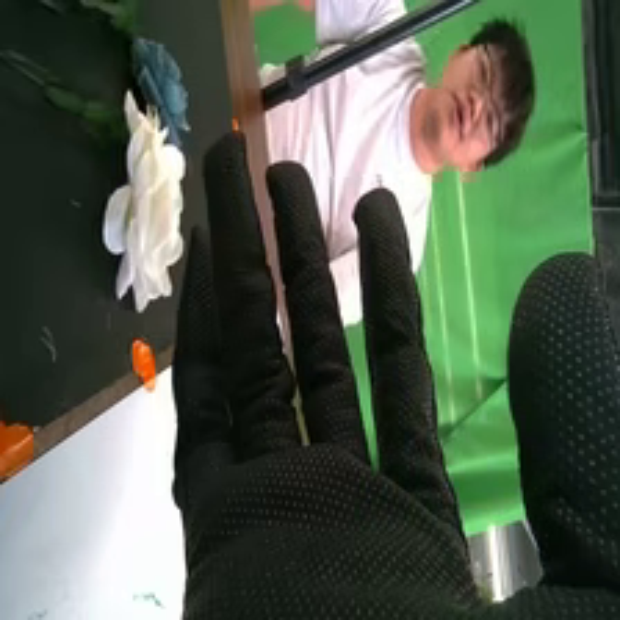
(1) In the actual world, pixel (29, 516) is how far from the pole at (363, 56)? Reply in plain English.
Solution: Between pixel (29, 516) and the pole at (363, 56), the distance is 49.7 centimeters.
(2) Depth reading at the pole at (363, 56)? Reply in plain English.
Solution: The camera sees the pole at (363, 56) at a depth of 49.4 centimeters.
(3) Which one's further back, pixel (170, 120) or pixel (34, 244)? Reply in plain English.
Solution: In terms of distance to the camera, between pixel (170, 120) and pixel (34, 244) the larger belongs to pixel (170, 120).
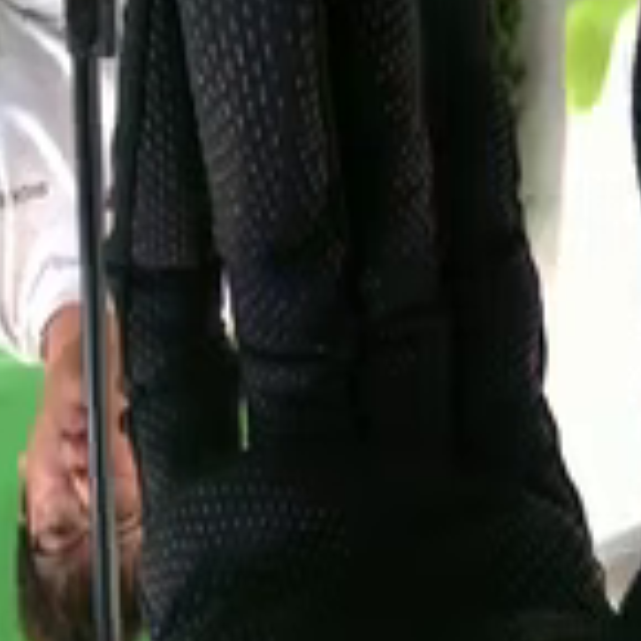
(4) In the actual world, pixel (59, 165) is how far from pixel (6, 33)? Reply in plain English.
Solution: Between pixel (59, 165) and pixel (6, 33), the distance is 10.2 centimeters.
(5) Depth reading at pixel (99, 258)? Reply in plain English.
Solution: The camera sees pixel (99, 258) at a depth of 39.8 centimeters.
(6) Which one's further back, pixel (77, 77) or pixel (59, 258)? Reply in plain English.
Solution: In terms of distance to the camera, between pixel (77, 77) and pixel (59, 258) the larger belongs to pixel (59, 258).
